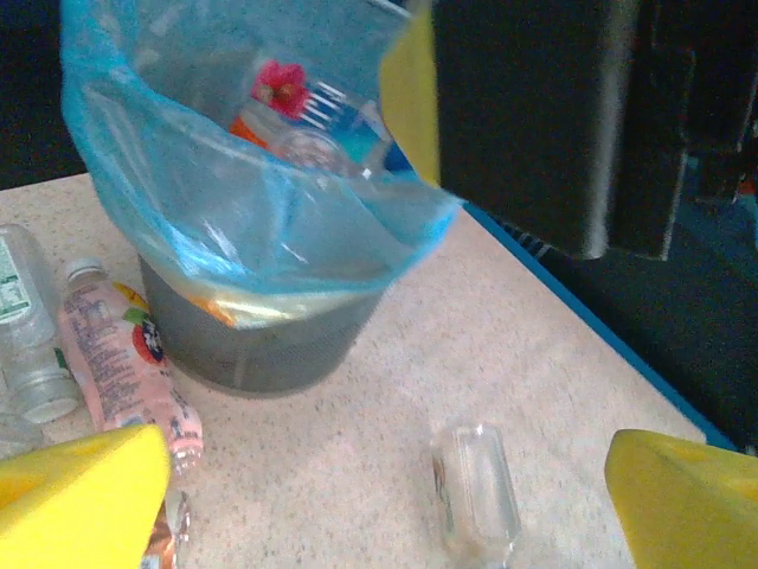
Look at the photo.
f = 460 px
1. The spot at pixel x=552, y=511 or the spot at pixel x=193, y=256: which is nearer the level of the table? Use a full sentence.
Of the spot at pixel x=552, y=511 and the spot at pixel x=193, y=256, the spot at pixel x=552, y=511 is lower.
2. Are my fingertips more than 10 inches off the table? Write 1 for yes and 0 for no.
1
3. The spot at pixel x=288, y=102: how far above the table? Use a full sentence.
The spot at pixel x=288, y=102 is 8.7 inches above the table.
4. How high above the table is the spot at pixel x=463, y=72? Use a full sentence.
The spot at pixel x=463, y=72 is 15.0 inches above the table.
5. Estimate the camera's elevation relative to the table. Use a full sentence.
The camera is 16.3 inches above the table.
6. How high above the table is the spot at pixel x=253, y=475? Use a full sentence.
Relative to the table, the height of the spot at pixel x=253, y=475 is 0.0 inches.
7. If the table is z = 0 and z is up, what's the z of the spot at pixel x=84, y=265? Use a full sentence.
Measured up from the table, the spot at pixel x=84, y=265 is at 1.9 inches.
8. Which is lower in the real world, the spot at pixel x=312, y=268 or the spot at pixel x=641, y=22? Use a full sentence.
Of the spot at pixel x=312, y=268 and the spot at pixel x=641, y=22, the spot at pixel x=312, y=268 is lower.
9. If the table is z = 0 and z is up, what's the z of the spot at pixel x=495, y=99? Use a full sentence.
Measured up from the table, the spot at pixel x=495, y=99 is at 14.9 inches.
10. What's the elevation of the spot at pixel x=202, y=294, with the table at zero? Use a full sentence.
The spot at pixel x=202, y=294 is 8.6 inches above the table.
